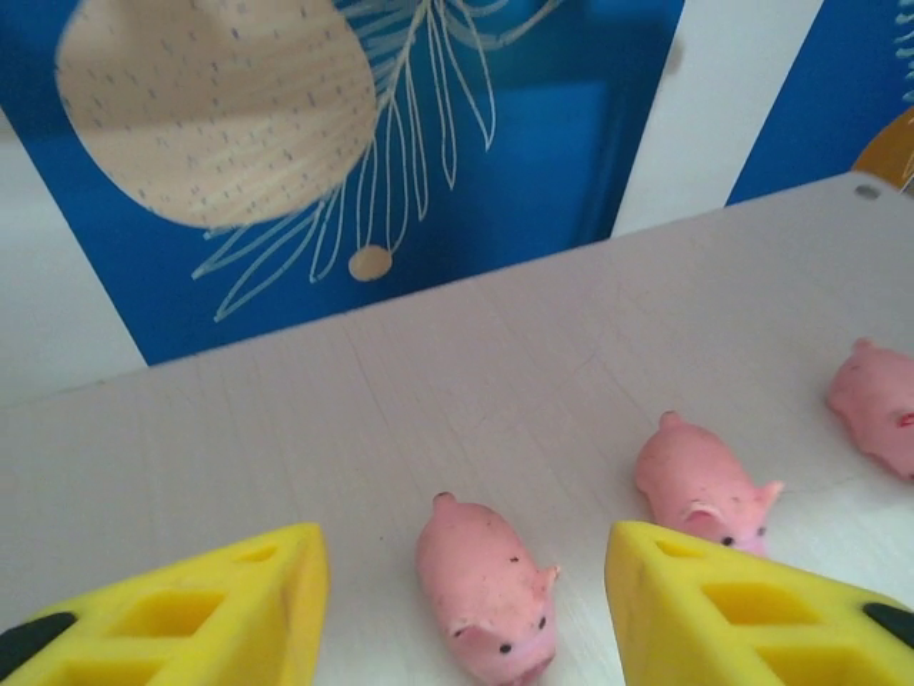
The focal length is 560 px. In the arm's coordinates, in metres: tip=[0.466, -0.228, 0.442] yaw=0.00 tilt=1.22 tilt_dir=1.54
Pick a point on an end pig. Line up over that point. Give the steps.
End pig: at (486, 593)
Where the gripper would land: (450, 654)
Offset right in the picture: about 0.008 m
Offset up in the picture: about 0.012 m
Picture right, in the arm's axes = (cos(yaw), sin(yaw)) = (cos(0.00), sin(0.00)) = (1.000, 0.000)
Picture up, in the arm's axes = (-sin(yaw), cos(yaw)) = (0.000, 1.000)
Move = offset right * picture right + offset up * picture up = 0.008 * (1.000, 0.000) + 0.012 * (0.000, 1.000) = (0.008, 0.012) m
Target = tip + move = (0.466, -0.228) + (0.008, 0.012) = (0.474, -0.216) m
Distance to move = sqrt(0.008^2 + 0.012^2) = 0.014 m
Lined up before moving (within 0.02 m)? 0.014 < 0.02, so yes
